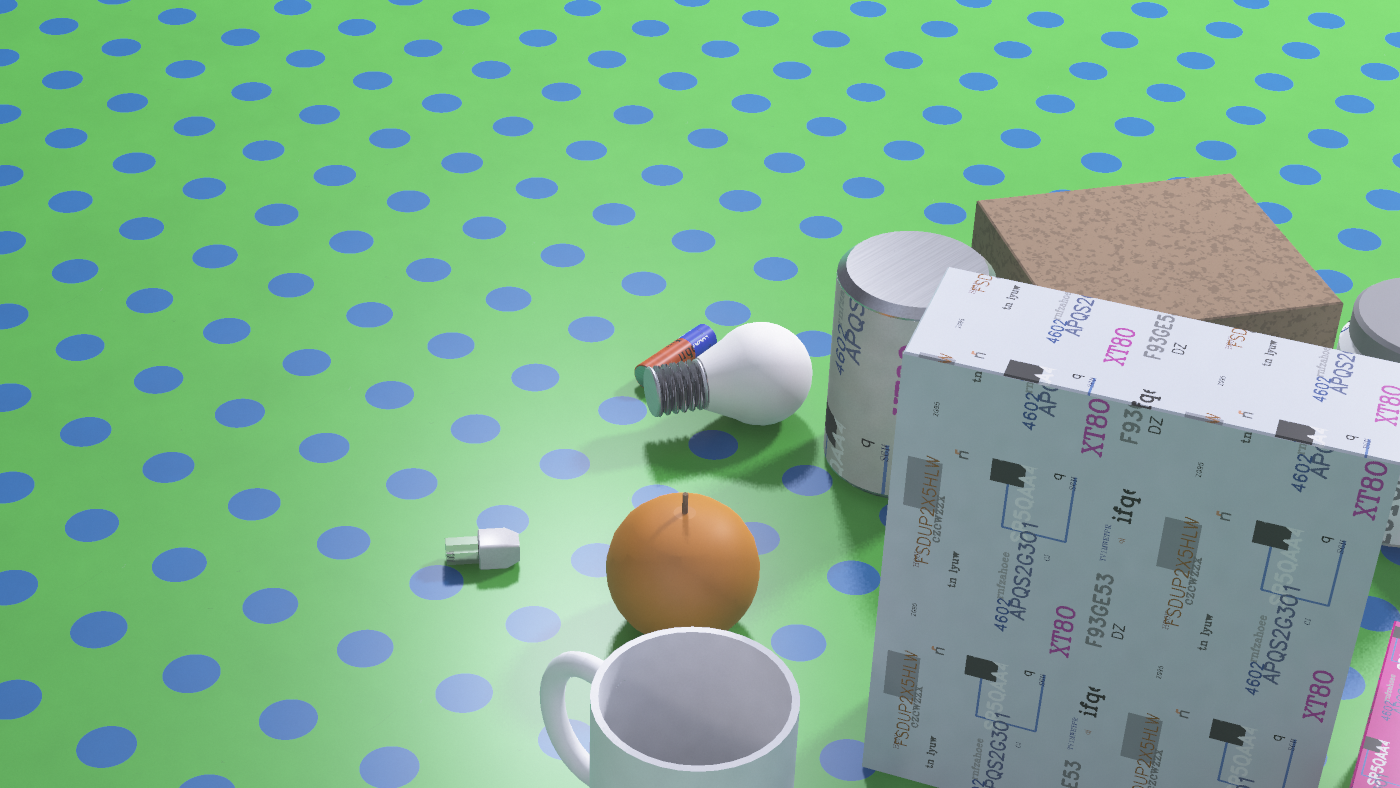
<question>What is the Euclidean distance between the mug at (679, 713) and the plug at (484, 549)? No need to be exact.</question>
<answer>Best guess: 0.17 m.</answer>
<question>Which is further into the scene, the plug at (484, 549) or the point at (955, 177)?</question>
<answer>The point at (955, 177) sits farther back.</answer>
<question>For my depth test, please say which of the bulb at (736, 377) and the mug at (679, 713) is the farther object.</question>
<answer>That's the bulb.</answer>
